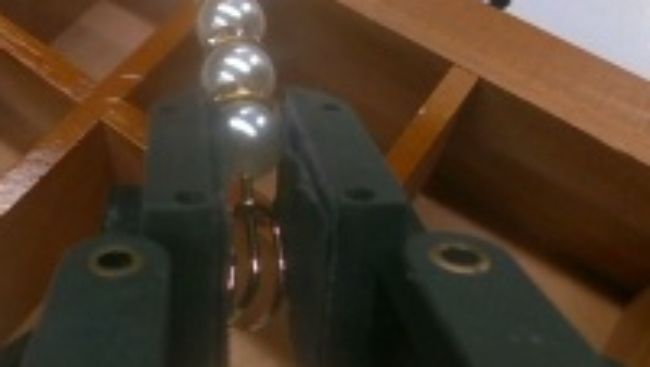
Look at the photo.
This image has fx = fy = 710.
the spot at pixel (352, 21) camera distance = 18 cm
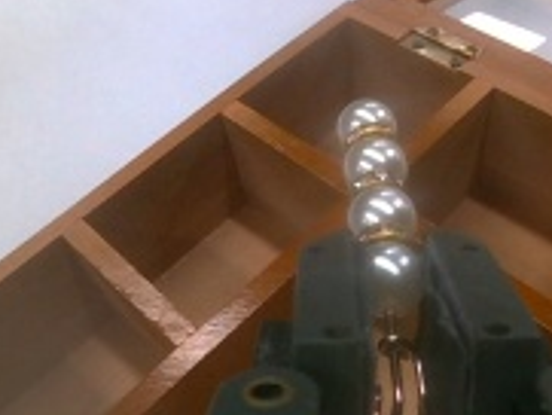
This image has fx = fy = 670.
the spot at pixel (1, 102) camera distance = 32 cm
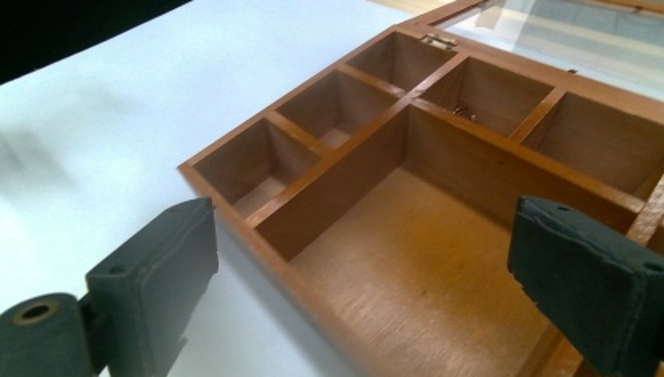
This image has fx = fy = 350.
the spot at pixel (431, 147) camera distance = 21 cm
